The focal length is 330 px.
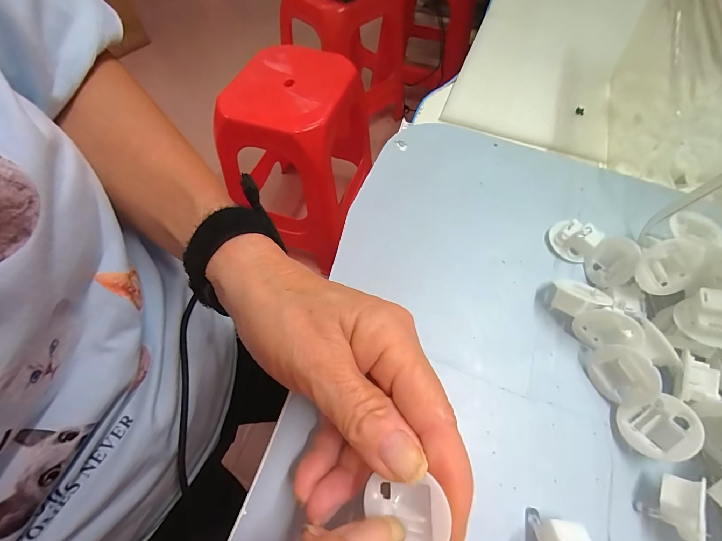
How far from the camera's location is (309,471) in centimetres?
15.1

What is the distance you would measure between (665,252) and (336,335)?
0.19m

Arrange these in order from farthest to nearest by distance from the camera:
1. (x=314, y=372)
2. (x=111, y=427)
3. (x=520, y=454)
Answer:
(x=111, y=427), (x=520, y=454), (x=314, y=372)

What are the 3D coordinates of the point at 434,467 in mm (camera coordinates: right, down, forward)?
(27, 72, 121)

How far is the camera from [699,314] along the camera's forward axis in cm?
17.4

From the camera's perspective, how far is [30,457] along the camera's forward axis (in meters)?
0.17

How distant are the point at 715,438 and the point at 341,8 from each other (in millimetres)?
1162

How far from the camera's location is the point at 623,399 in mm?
182

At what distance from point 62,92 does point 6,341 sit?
151 mm

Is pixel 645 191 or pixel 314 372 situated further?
pixel 645 191

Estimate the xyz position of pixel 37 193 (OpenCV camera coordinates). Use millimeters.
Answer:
(-143, -34, 147)

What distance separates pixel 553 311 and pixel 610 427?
0.227ft

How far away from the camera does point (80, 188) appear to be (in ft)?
0.57

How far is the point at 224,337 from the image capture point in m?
0.32

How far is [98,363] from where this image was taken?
0.20 m

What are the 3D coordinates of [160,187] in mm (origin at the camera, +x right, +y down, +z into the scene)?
(-116, -48, 190)

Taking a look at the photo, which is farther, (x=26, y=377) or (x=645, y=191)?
(x=645, y=191)

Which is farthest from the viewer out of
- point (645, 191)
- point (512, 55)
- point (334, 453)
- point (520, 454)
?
point (512, 55)

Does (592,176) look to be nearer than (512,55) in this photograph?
Yes

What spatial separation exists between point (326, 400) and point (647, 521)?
176 mm

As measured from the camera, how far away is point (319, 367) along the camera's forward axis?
127 millimetres

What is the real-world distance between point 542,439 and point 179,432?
0.825 ft

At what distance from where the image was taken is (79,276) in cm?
18.0
